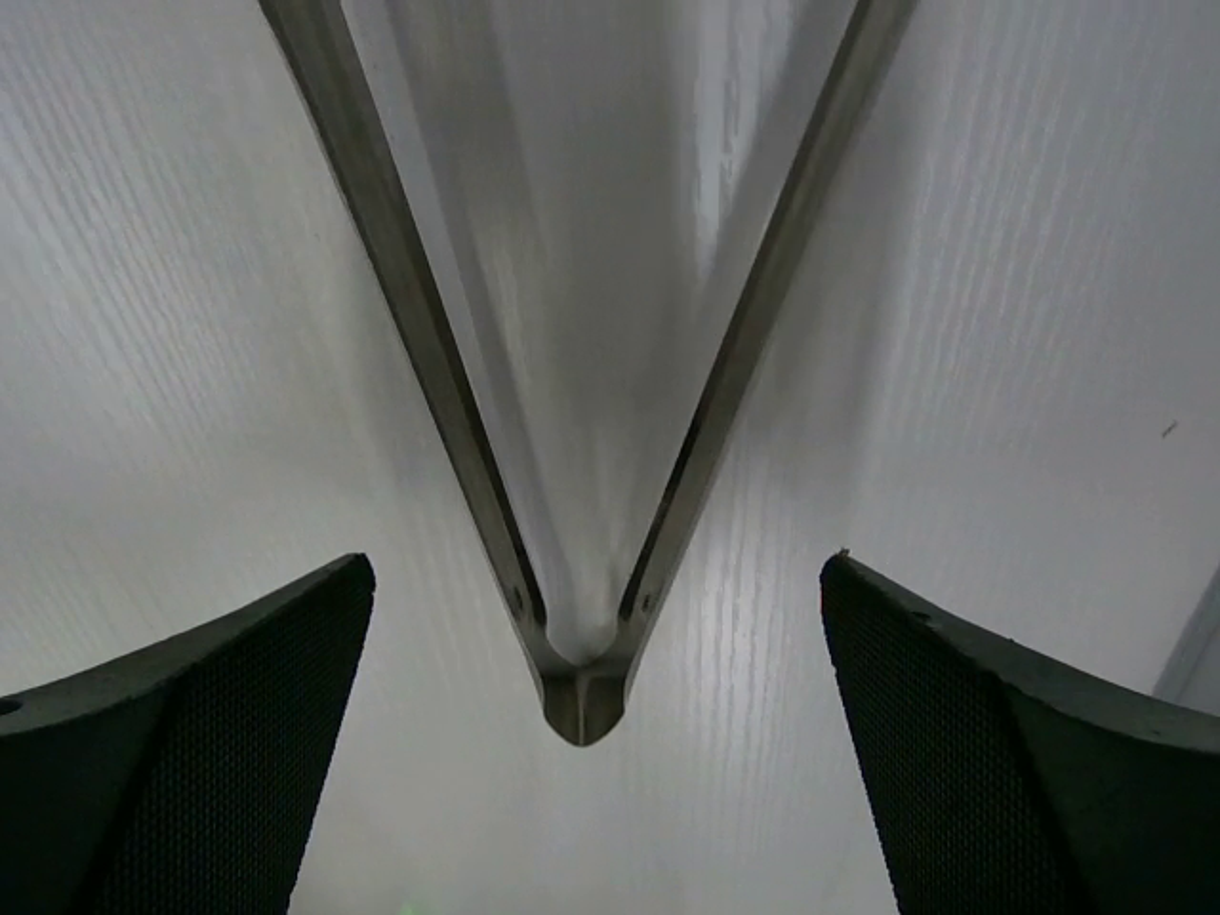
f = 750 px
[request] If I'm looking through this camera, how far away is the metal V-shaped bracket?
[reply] From the lens, the metal V-shaped bracket is about 19.6cm away.
